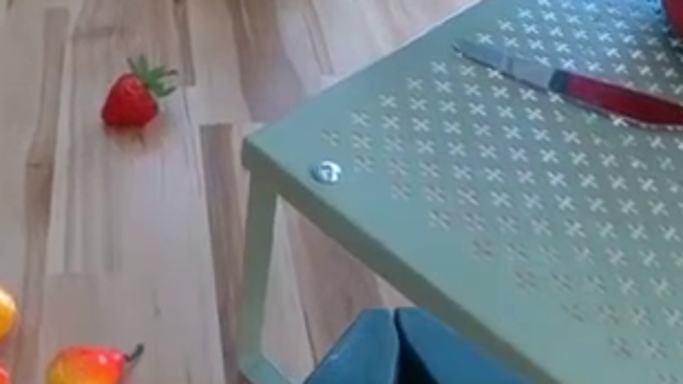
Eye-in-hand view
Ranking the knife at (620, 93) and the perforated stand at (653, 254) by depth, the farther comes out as the knife.
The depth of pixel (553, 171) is 251 millimeters.
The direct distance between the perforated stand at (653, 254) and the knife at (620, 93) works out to 80 millimeters.
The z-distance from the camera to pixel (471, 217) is 230 millimeters.
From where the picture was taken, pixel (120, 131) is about 452 millimeters away.
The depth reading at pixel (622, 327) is 207 millimeters.
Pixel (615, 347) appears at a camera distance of 202 millimeters.
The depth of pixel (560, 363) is 196 millimeters.
